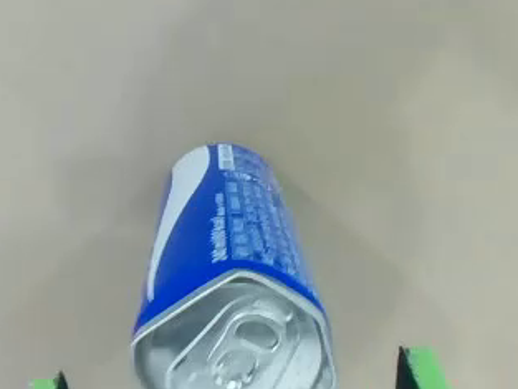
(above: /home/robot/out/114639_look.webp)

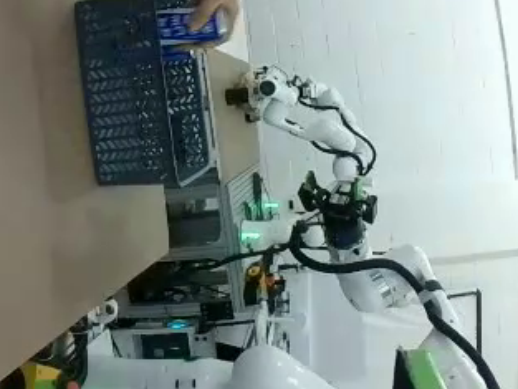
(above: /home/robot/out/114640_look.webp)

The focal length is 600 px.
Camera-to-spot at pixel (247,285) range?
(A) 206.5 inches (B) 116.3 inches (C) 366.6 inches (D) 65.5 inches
B
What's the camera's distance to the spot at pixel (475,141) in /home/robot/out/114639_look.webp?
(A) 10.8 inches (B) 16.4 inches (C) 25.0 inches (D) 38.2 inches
A
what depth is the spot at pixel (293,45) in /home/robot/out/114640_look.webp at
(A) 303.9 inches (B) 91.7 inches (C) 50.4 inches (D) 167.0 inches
D
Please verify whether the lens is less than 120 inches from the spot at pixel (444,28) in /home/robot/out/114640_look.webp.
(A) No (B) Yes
A
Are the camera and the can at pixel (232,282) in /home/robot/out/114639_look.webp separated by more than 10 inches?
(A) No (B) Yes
A
